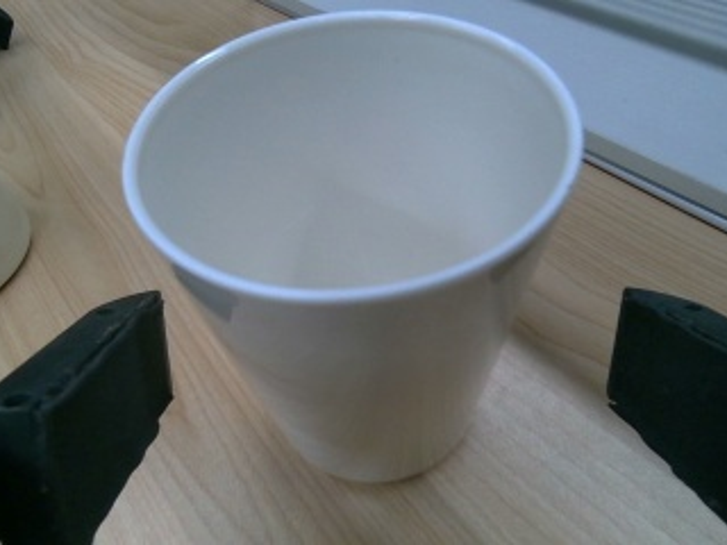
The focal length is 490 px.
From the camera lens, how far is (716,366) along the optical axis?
71mm

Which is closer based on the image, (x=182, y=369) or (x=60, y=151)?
(x=182, y=369)

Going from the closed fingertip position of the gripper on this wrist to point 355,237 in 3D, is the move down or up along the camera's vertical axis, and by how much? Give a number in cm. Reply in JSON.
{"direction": "up", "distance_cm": 1.8}

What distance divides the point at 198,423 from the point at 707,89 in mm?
242

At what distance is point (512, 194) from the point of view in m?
0.101

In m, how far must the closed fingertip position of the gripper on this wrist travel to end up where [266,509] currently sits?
0.074

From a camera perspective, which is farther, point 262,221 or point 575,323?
point 575,323

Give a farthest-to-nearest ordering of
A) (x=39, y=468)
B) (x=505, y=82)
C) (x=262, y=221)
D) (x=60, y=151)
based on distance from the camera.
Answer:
(x=60, y=151), (x=262, y=221), (x=505, y=82), (x=39, y=468)

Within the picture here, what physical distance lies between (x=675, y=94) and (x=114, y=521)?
26.3 centimetres

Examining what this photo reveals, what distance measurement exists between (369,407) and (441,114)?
0.062m

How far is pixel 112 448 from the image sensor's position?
0.230 ft

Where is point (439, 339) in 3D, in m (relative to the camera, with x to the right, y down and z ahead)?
(0.011, 0.010, 0.073)

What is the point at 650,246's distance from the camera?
0.188m

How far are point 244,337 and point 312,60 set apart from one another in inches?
2.41

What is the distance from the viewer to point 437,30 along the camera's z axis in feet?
0.308

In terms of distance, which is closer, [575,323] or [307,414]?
[307,414]

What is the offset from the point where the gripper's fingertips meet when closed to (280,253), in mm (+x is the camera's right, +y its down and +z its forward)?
(-25, -13, 10)

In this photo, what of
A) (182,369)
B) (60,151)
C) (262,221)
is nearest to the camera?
(262,221)

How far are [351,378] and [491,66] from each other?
6.1 centimetres

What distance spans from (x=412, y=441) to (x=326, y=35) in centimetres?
9.0

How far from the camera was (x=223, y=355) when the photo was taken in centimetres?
17.1

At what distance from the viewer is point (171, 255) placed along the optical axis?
6.4cm

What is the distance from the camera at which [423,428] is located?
109 mm

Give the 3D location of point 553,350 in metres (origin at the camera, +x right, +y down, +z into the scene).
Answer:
(0.063, 0.026, 0.165)

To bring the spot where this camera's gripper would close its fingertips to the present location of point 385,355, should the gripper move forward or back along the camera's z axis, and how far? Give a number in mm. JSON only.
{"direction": "back", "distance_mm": 40}

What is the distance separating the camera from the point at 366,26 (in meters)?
0.098

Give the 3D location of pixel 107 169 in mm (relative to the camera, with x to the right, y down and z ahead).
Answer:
(-125, -50, 235)
